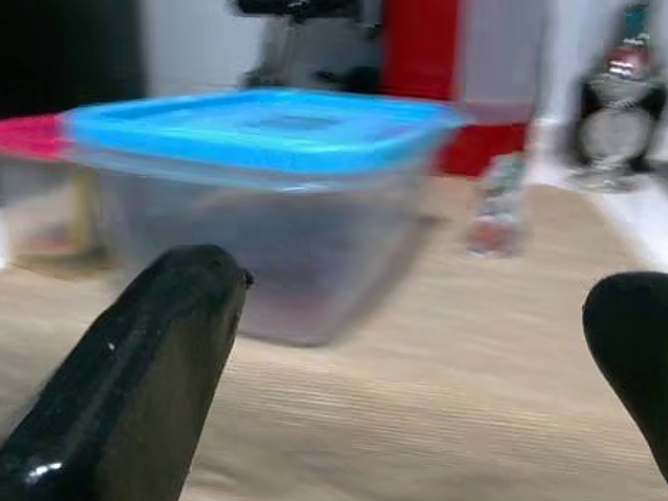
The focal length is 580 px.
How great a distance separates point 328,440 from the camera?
0.683 feet

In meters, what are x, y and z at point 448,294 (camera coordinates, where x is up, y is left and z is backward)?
(-0.021, -0.055, -0.273)

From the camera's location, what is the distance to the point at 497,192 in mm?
367

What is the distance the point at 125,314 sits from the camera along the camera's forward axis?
0.239 ft

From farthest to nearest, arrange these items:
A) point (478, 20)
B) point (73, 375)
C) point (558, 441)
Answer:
point (478, 20) > point (558, 441) > point (73, 375)

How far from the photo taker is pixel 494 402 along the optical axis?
195mm

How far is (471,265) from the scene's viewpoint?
12.15 inches

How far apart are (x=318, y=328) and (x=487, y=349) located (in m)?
0.068

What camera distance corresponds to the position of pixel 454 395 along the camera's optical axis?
0.651 feet

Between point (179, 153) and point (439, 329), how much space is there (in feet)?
0.410

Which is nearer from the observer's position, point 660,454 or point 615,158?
point 660,454

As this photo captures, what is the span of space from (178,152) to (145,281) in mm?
120

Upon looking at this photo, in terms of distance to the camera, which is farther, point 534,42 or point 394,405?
point 534,42

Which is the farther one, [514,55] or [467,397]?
[514,55]

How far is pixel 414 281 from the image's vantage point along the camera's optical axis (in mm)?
285

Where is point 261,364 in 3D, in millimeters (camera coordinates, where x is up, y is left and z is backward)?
(-42, 27, -215)

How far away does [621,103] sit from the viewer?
1.672 ft

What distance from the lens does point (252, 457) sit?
0.219m

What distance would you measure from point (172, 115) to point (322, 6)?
0.346m

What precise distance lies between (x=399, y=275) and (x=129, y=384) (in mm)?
234

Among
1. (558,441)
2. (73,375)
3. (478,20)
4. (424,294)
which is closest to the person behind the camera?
(73,375)

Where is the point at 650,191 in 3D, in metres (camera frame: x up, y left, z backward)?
(0.055, -0.293, -0.511)

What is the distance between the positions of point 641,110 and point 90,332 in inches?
22.64
